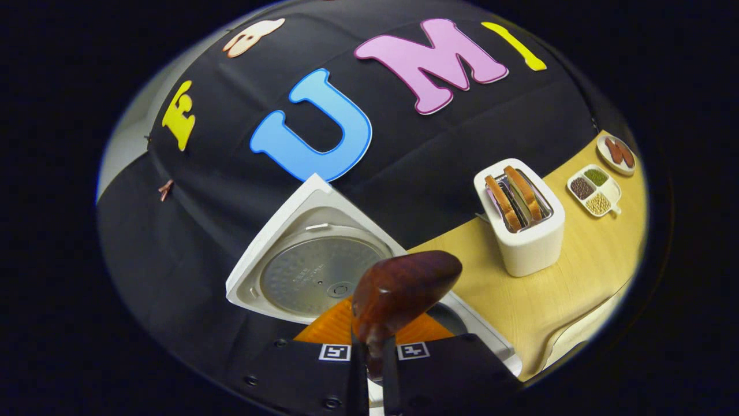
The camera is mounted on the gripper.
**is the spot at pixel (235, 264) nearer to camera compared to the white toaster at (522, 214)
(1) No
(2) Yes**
(1)

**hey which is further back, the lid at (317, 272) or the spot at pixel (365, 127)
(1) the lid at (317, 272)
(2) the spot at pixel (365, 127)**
(2)

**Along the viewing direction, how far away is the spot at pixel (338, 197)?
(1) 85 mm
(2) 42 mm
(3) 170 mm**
(3)

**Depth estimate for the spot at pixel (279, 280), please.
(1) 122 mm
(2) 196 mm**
(2)

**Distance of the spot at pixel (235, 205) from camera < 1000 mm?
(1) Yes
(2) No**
(1)

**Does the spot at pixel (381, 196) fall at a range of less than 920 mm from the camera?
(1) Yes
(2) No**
(1)

